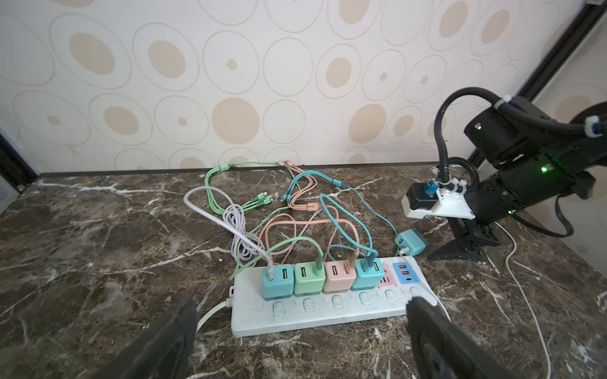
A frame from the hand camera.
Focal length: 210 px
Determine the displacement, expressed in the gripper frame, that brings the fingertips to the white power strip near [260, 316]. [metres] Return JSON. Count right and down and forward as positive.
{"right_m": -0.050, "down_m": 0.173, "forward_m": 0.116}
How much do the fingers need to go left or right to get in line with the teal charger plug near [277, 288] in metres? Return JSON. Use signs: + is right.
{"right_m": -0.027}
